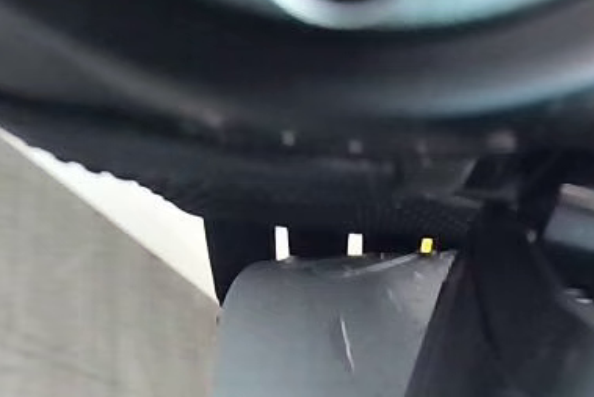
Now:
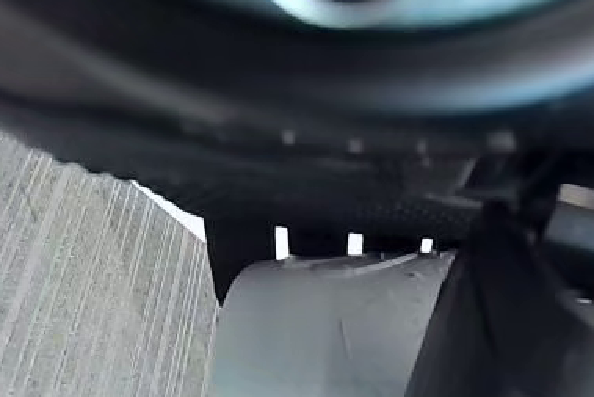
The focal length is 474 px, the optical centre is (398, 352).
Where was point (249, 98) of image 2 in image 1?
on the gripper
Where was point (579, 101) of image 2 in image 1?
on the gripper
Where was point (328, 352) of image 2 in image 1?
moved
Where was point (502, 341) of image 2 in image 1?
on the gripper
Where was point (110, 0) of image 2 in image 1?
on the gripper
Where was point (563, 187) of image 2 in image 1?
on the gripper
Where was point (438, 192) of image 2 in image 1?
on the gripper
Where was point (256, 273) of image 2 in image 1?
on the gripper
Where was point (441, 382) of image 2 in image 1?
on the gripper
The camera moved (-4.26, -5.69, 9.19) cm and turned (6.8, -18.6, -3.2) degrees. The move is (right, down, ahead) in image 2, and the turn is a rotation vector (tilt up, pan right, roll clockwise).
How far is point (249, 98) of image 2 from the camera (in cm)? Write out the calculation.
Same point in image 1: it moves with the camera, so can't triangulate
Depth ≈ 4.8 cm
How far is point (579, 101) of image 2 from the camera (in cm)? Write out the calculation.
Same point in image 1: it moves with the camera, so can't triangulate
Depth ≈ 4.8 cm
